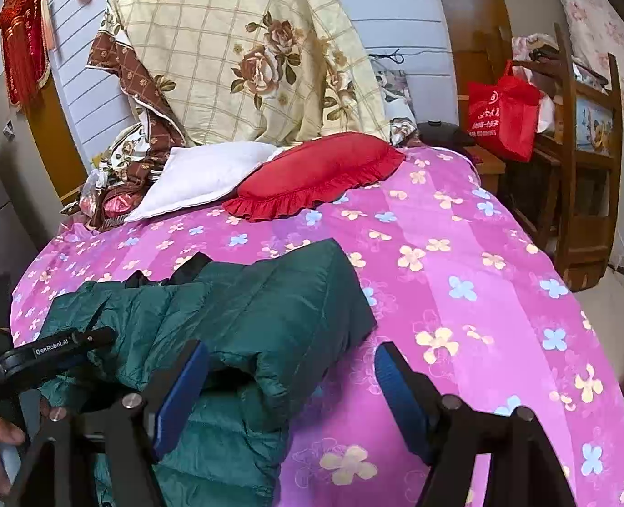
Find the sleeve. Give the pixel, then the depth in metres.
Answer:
[302, 297], 0.205 metres

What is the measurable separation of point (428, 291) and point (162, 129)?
3.308ft

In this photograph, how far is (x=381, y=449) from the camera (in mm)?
182

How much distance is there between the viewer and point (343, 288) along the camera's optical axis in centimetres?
23.7

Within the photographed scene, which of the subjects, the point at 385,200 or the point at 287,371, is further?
the point at 385,200

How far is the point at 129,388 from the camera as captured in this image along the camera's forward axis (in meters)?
0.233

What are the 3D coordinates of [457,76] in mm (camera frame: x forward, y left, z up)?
(834, -590, 707)

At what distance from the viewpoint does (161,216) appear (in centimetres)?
69.5

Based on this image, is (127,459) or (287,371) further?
(287,371)

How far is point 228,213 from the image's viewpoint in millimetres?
606

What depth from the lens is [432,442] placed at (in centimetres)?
6.3

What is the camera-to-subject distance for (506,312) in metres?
0.262

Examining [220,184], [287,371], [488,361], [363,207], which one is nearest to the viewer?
[287,371]

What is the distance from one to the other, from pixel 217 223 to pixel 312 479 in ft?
1.697

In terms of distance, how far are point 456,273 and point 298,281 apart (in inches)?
9.00

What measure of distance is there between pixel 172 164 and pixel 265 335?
0.783 metres

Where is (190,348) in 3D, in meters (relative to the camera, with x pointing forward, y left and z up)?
(0.098, 0.048, -0.037)

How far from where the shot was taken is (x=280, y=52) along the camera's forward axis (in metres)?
0.729
